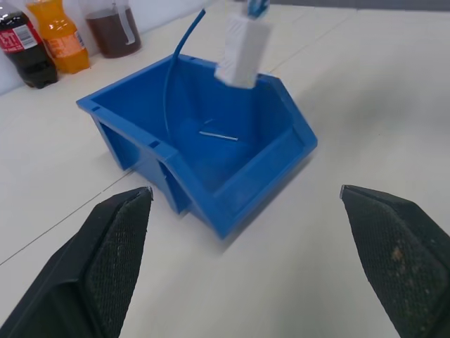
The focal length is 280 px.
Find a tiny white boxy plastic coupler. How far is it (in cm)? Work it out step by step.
Location: (242, 49)
Endpoints: (234, 87), (251, 18)
Size in pixels = √((251 - 234)² + (87 - 18)²) = 71 px
Actual size ≈ 4.1 cm
Distance = focal length · actual size / size in pixels = 280 · 4.1 / 71 = 16.2 cm
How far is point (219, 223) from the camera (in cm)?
18.9
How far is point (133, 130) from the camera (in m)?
0.207
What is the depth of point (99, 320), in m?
0.061
